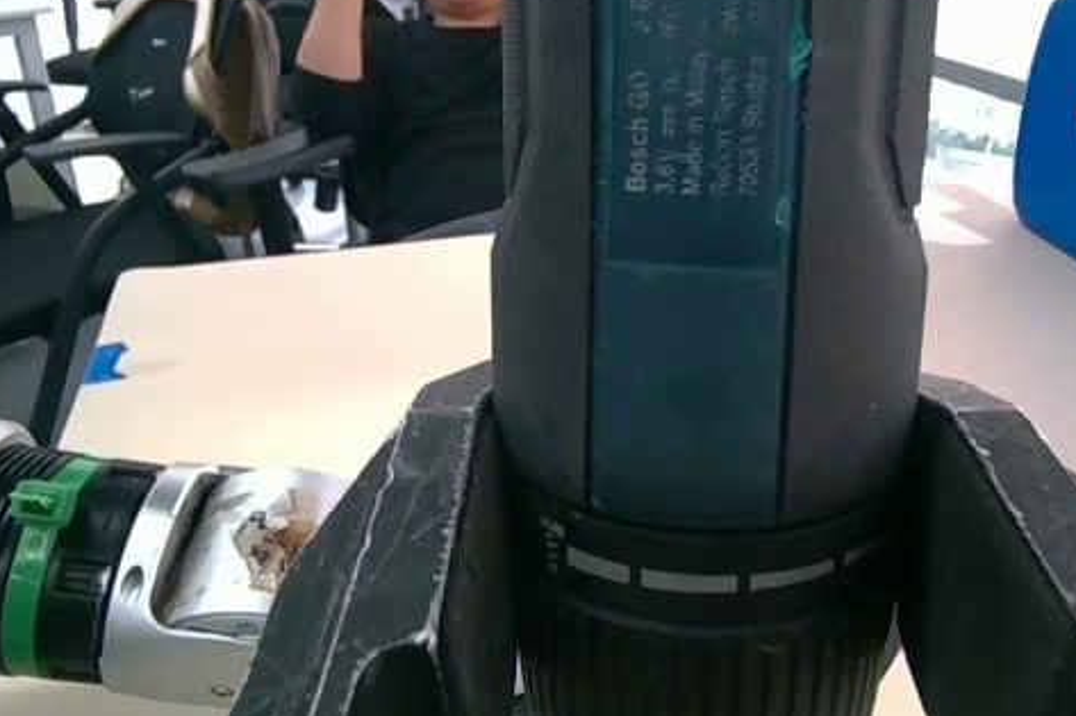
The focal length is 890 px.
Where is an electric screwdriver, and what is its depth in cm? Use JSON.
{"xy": [717, 53], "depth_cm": 6.2}
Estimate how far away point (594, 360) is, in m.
0.07
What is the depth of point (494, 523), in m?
0.07
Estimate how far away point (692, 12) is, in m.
0.06
